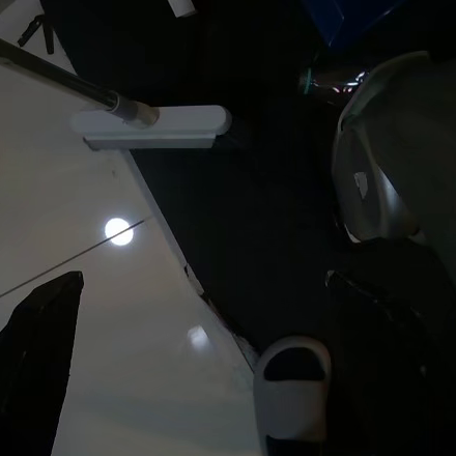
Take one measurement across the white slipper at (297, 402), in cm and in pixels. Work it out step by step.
Physical size ≈ 9.8 cm
Edge pixels: (255, 402), (325, 402)
Apparent size = 325 − 255 = 70 px
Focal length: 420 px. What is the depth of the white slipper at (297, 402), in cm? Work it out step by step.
Depth = focal length × physical size / apparent size = 420 × 9.8 / 70 = 58.8 cm
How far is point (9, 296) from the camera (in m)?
0.72
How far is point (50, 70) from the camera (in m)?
0.31
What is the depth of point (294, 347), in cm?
61.0
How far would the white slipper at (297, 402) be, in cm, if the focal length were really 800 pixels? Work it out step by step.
Depth = focal length × physical size / apparent size = 800 × 9.8 / 70 = 112.0 cm
